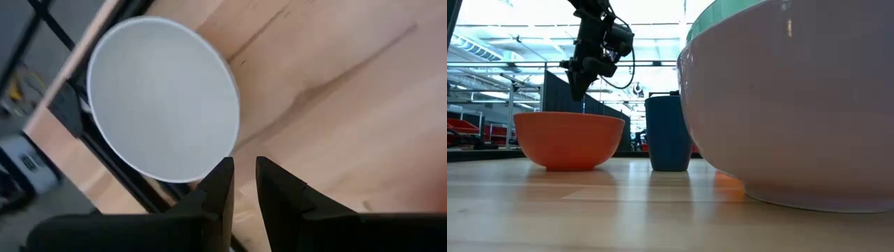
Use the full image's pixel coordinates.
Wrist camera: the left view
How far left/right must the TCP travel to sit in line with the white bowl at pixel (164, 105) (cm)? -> left 7.7
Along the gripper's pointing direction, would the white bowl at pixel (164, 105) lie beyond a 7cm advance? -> yep
